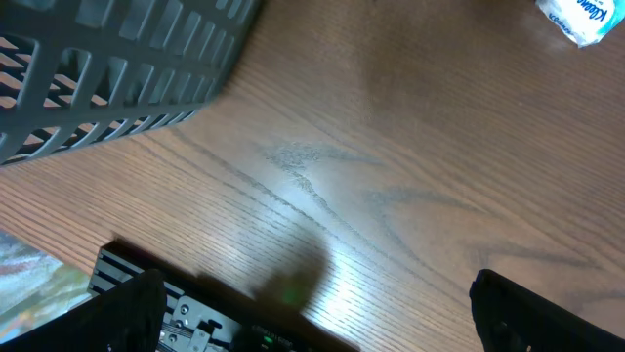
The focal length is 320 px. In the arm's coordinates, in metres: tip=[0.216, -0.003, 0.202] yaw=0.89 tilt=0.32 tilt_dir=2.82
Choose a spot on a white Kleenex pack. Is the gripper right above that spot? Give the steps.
White Kleenex pack: at (584, 18)
Spot straight below the gripper: (339, 177)
Offset right in the picture ≈ 0.179 m
Offset up in the picture ≈ 0.131 m
Picture right, in the arm's axes = (cos(yaw), sin(yaw)) = (cos(0.89), sin(0.89)) = (0.629, 0.777)
Picture up, in the arm's axes = (-sin(yaw), cos(yaw)) = (-0.777, 0.629)
Move = offset right × picture right + offset up × picture up = 0.179 × (0.629, 0.777) + 0.131 × (-0.777, 0.629) = (0.011, 0.221) m
New position = tip + move = (0.216, -0.003) + (0.011, 0.221) = (0.227, 0.218) m
Length of the move = √(0.011² + 0.221²) = 0.221 m
Lined up (within 0.02 m)? 0.221 ≥ 0.02, so no
